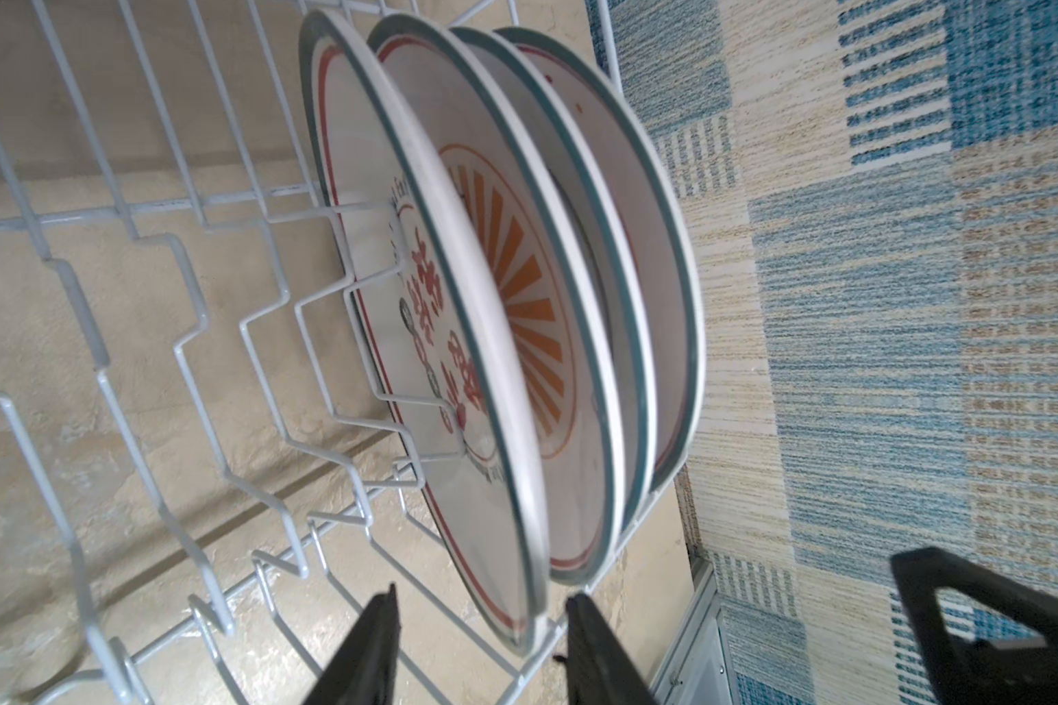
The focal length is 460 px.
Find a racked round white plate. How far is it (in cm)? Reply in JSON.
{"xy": [624, 151], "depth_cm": 13.1}
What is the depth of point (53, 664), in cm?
17.1
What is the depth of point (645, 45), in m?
0.48
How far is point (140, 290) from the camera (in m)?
0.19
